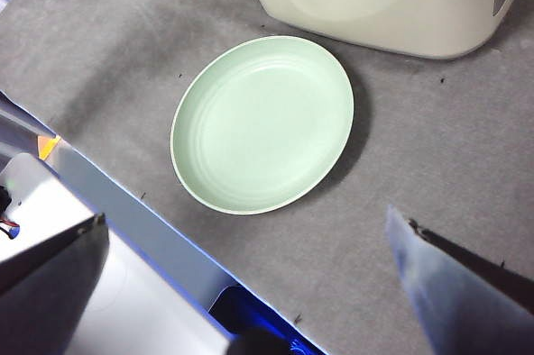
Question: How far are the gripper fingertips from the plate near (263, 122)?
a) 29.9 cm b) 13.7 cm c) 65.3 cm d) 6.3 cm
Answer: a

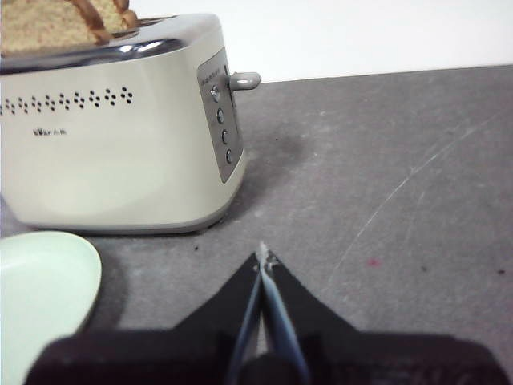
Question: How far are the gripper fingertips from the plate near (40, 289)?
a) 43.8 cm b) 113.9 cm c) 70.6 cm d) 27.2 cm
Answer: d

